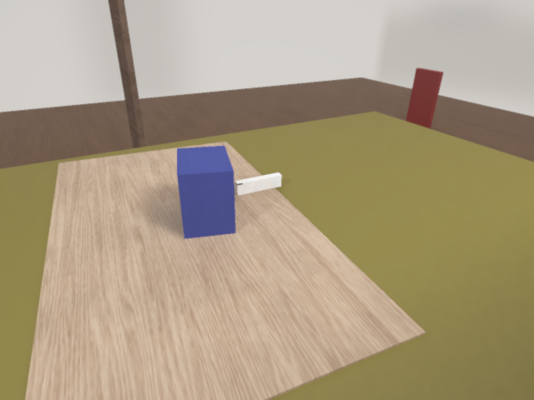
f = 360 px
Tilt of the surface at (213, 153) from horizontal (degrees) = 0°
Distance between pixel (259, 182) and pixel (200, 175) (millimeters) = 144 mm
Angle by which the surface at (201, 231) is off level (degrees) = 90°
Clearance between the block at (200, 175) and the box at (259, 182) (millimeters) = 20 mm
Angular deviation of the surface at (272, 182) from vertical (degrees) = 0°
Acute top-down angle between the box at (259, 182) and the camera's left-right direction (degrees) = 27°
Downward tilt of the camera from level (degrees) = 28°
